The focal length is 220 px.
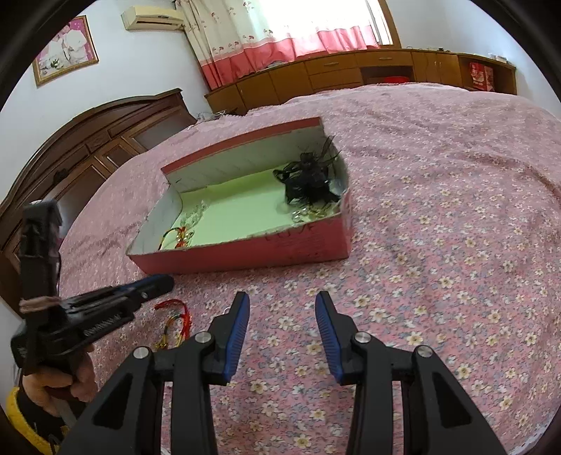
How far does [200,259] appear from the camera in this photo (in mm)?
205

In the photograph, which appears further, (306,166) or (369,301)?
(306,166)

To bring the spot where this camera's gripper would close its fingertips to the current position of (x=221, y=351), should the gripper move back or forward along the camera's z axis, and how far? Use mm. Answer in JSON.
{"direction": "back", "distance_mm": 56}

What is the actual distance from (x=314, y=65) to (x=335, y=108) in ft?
5.776

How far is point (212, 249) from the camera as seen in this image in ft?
0.617

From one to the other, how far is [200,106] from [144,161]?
63.04 inches

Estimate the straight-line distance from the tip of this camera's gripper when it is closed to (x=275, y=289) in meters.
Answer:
0.055

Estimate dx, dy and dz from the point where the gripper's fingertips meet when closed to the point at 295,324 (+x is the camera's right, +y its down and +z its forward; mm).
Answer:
(9, 25, 25)

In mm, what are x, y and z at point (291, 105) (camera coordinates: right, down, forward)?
(48, -699, 927)

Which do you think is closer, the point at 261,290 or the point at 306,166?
the point at 261,290

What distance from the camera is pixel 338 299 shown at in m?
0.159

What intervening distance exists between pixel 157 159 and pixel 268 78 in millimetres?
1694

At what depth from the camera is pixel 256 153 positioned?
282 millimetres

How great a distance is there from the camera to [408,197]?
193 millimetres

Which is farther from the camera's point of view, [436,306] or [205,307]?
[205,307]

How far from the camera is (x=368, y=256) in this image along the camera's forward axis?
6.84 inches

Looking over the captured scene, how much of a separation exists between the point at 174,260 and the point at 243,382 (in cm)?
14.7

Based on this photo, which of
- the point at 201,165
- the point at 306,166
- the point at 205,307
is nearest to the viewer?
the point at 205,307

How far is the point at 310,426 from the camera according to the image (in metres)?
0.096

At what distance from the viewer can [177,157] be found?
0.641 m

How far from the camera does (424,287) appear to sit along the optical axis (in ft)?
0.430

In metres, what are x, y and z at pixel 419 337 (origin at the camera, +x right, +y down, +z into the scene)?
(0.090, 0.061, 0.111)

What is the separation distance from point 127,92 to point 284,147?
1.671m

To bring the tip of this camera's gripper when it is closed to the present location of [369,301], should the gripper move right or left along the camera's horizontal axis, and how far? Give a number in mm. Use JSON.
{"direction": "right", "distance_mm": 64}

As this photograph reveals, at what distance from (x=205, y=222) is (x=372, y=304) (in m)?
0.247

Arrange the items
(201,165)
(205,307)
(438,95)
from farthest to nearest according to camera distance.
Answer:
(438,95) → (201,165) → (205,307)

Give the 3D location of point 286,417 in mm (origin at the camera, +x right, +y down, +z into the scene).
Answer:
(3, 111, 105)
